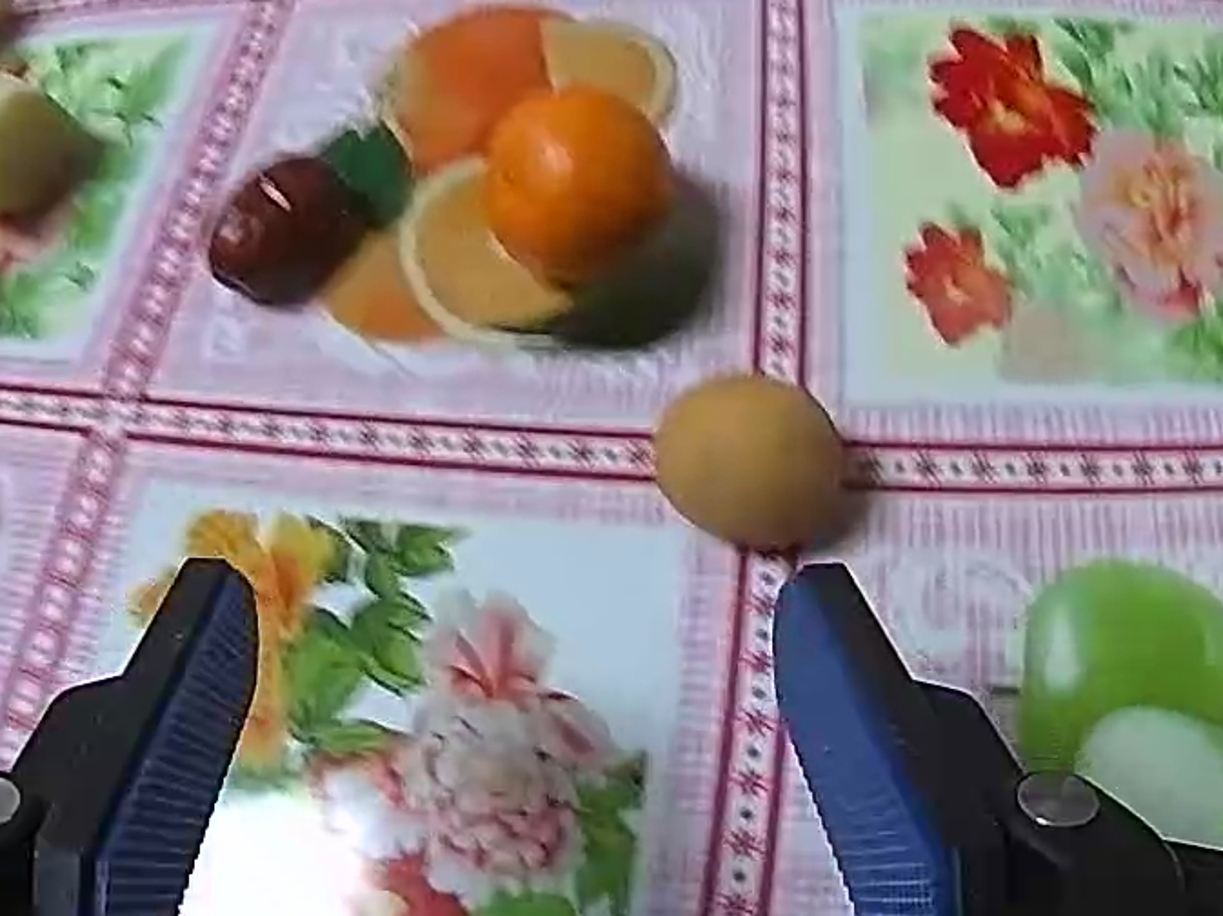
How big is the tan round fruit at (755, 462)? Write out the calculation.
Actual size ≈ 2.9 cm
Edge pixels: (655, 462), (845, 462)
Apparent size = 845 − 655 = 190 px
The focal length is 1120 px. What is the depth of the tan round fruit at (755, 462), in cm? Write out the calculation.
Distance = focal length × actual size / apparent size = 1120 × 2.9 / 190 = 17.1 cm
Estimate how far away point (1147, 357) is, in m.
0.173
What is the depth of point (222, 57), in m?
0.261
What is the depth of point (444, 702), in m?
0.166
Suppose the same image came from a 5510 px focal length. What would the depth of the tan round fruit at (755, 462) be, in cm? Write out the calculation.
Distance = focal length × actual size / apparent size = 5510 × 2.9 / 190 = 84.1 cm
